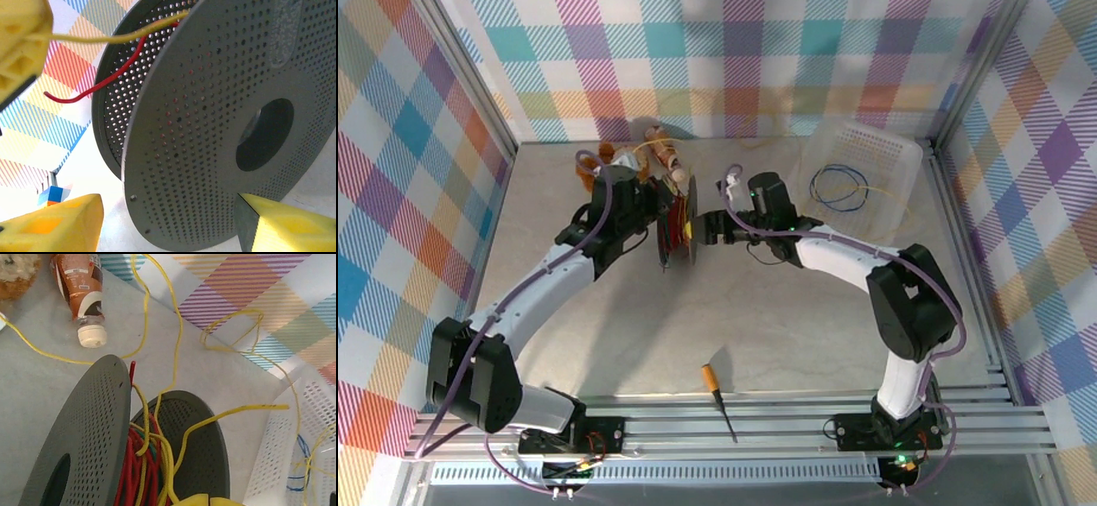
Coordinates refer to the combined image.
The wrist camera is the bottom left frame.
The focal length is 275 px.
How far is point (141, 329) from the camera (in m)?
0.418
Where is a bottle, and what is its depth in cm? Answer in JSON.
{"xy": [76, 282], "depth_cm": 31.6}
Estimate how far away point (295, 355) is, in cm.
59.3
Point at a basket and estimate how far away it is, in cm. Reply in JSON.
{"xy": [278, 449], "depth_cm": 42.7}
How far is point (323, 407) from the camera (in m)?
0.598
